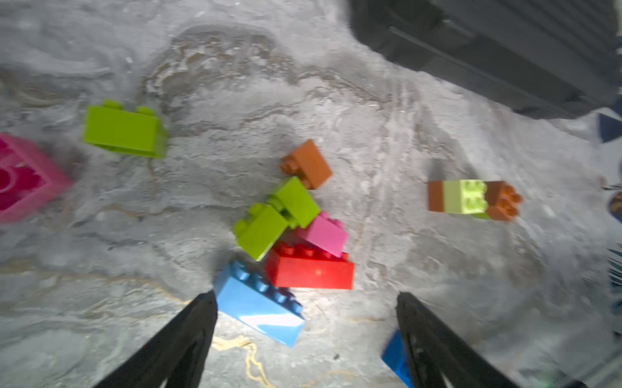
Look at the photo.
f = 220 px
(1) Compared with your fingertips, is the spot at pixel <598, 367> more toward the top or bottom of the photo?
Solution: The spot at pixel <598, 367> is closer to the bottom edge than the fingertips.
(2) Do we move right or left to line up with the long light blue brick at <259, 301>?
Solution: Left for the long light blue brick at <259, 301>.
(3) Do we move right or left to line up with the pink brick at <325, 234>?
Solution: Right for the pink brick at <325, 234>.
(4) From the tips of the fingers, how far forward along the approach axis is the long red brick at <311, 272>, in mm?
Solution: Something like 54 mm.
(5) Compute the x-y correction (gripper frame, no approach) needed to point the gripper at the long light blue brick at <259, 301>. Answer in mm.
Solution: To center the long light blue brick at <259, 301> on the tool axis, the gripper moves 32 mm to the left and 45 mm down.
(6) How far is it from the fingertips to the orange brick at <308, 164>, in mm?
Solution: About 94 mm straight-line.
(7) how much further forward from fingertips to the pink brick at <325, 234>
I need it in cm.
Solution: Still 7.2 cm.
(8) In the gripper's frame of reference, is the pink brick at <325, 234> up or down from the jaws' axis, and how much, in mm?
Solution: In the tool frame, the vertical correction needed to align with the pink brick at <325, 234> is 22 mm down.
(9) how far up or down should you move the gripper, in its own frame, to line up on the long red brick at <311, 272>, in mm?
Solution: The TCP, moving up or down in the tool frame to center on the long red brick at <311, 272>, needs to go 40 mm down.
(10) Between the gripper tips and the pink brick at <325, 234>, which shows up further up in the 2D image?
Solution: The pink brick at <325, 234> is further up in the 2D image.
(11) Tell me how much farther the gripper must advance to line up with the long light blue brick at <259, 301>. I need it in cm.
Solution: The long light blue brick at <259, 301> is 3.5 cm ahead.
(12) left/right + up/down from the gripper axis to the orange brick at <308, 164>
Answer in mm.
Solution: In the gripper's frame, pointing the fingers straight at the orange brick at <308, 164> calls for a shift of 1 mm to the right and 26 mm up.
